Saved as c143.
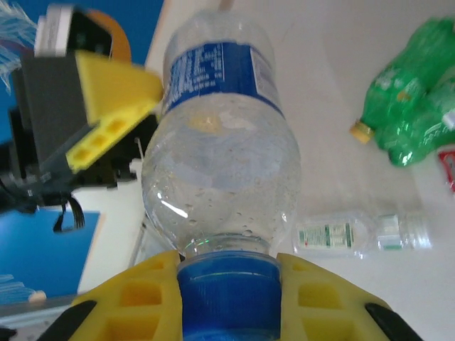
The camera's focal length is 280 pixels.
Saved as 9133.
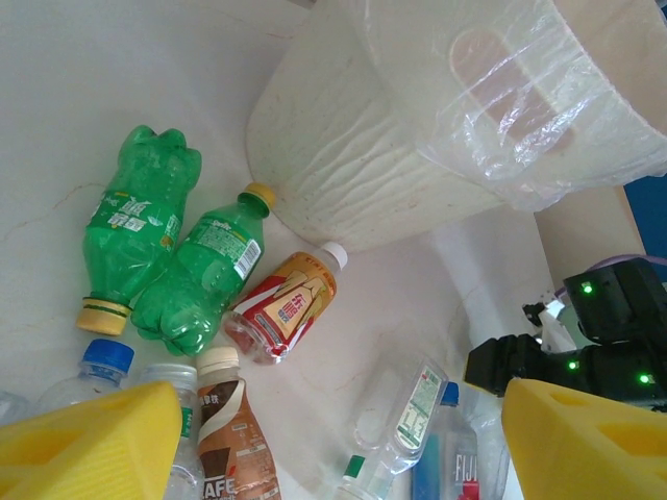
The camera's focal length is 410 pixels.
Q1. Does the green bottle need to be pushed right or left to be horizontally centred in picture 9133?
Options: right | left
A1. right

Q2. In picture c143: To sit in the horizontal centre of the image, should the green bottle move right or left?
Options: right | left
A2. left

